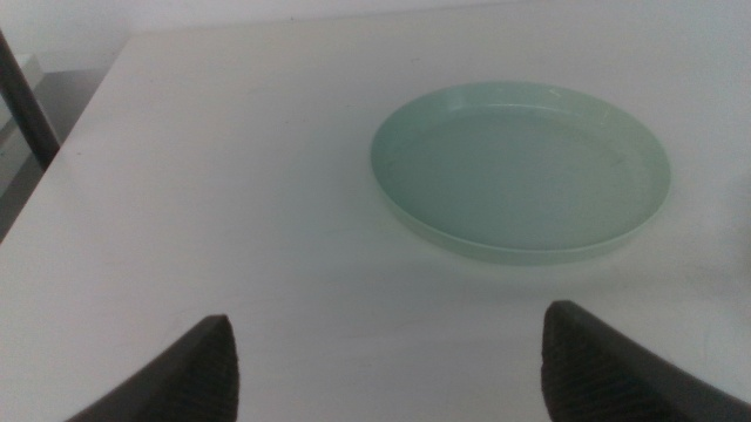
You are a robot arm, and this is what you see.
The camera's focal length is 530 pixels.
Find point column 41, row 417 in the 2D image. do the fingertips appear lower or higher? higher
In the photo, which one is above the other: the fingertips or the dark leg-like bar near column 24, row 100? the dark leg-like bar near column 24, row 100
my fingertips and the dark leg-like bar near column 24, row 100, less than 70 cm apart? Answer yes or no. yes
